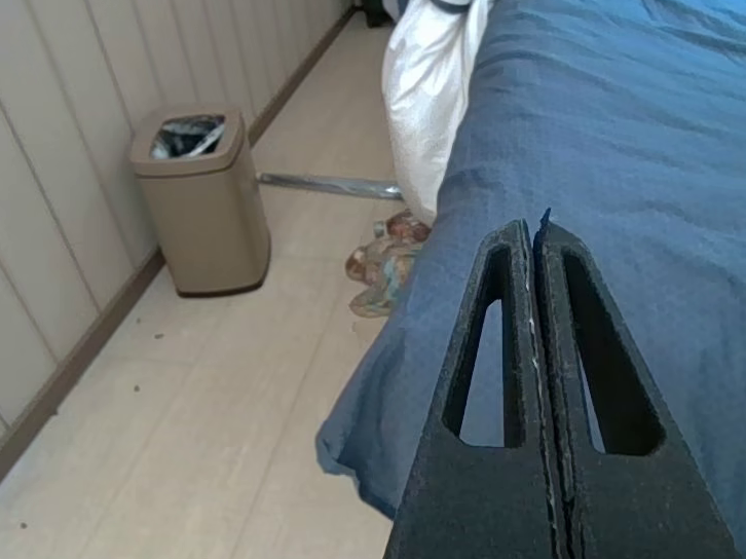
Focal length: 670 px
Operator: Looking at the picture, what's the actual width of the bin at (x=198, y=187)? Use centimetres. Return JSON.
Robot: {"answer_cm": 16}
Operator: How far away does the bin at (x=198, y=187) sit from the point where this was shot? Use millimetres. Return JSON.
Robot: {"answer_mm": 951}
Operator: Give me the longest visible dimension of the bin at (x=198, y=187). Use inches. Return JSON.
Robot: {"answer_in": 12}
